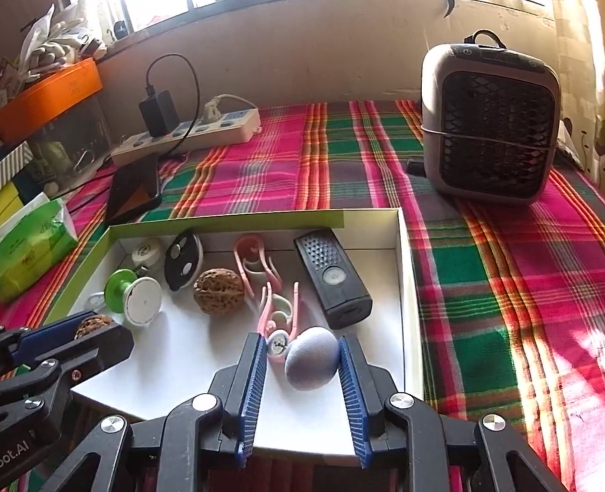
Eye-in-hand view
**Question:** how far away is the grey mini heater at (490, 118) from the camera in this shot
(in inches)
**Answer:** 7 inches

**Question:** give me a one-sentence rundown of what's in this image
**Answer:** Robot gripper fingers are around a pale rounded object over a shallow white box of small items, on a table with a plaid cloth.

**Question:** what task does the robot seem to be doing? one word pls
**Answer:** Grasping

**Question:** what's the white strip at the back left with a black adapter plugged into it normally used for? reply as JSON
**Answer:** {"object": "power strip", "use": "supplying mains power to several plugged-in devices"}

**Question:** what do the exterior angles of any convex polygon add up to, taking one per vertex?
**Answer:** They add up to 360 degrees.

**Question:** How far is it from the grey mini heater at (490, 118) over to the spot at (472, 430) (inches)?
**Answer:** 8 inches

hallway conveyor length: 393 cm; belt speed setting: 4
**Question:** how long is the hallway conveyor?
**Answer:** The hallway conveyor is 393 cm long.

**Question:** Need depth of the spot at (529, 214) from the camera. (in inches)
**Answer:** 9 inches

